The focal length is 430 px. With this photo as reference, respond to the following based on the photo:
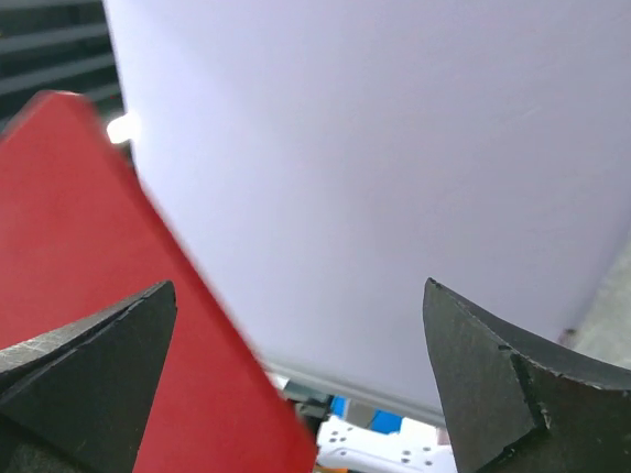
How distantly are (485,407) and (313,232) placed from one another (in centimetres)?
69.8

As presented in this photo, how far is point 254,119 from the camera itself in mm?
716

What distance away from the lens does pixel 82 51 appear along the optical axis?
8.463 feet

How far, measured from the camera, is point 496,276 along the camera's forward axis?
71.2cm

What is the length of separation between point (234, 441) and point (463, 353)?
178mm

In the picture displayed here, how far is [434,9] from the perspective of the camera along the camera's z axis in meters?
0.552

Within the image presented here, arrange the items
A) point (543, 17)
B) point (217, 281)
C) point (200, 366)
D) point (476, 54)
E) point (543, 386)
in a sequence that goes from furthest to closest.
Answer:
point (217, 281), point (476, 54), point (543, 17), point (200, 366), point (543, 386)

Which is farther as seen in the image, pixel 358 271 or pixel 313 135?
pixel 358 271

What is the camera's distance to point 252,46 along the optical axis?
2.154 feet

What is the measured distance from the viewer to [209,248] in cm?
90.8

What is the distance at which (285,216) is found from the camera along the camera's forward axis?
31.23 inches

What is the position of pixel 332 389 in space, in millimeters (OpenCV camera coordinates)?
(37, 342, 963)

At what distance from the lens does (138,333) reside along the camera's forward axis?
0.388 ft

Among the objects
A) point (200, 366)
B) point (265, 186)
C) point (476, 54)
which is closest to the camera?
point (200, 366)

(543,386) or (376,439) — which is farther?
(376,439)

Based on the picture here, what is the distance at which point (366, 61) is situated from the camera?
0.612 m

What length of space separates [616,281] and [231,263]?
2.186ft

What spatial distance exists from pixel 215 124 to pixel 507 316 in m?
0.602

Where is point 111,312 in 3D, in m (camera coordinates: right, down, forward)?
(-0.053, 0.020, 0.111)

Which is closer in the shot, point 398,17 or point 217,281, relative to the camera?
point 398,17

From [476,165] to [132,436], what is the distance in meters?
0.610

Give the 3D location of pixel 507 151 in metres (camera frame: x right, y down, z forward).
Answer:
(0.269, -0.120, 0.607)

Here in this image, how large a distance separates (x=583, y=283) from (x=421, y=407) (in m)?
0.416
